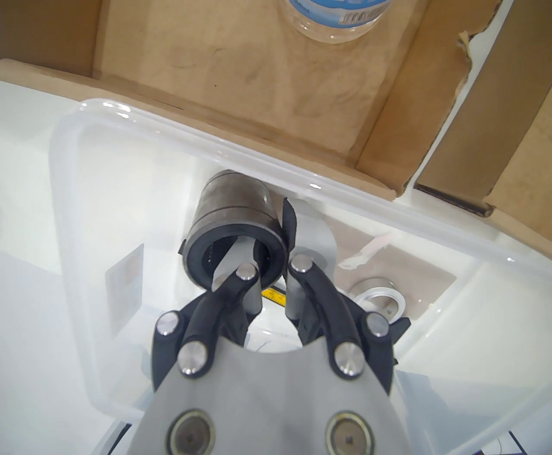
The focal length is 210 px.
Q1. How far into the scene is the small pale sticker at 124,276, counting from the camera, in centimeters? Tell me briefly.
A1. Maybe 12.2 cm.

Q2. How far into the scene is the spot at 420,207, counting from the camera, in centimeters? Tell me briefly.
A2. Maybe 16.3 cm.

Q3. How far into the scene is the spot at 328,122, counting from the camera, in centimeters? Tell me briefly.
A3. Maybe 14.1 cm.

Q4. How far into the scene is the spot at 332,127, counting from the camera, in centimeters? Tell me briefly.
A4. Maybe 14.2 cm.

Q5. How far into the scene is the spot at 408,159, counting from the camera, in centimeters? Tell me briefly.
A5. Maybe 9.8 cm.

Q6. How far into the scene is the spot at 73,60, counting from the camera, in centimeters? Tell me briefly.
A6. Maybe 11.8 cm.

Q7. depth of the spot at 484,89
Use centimeters. Tell me briefly.
A7. The spot at 484,89 sits about 11.7 cm away.

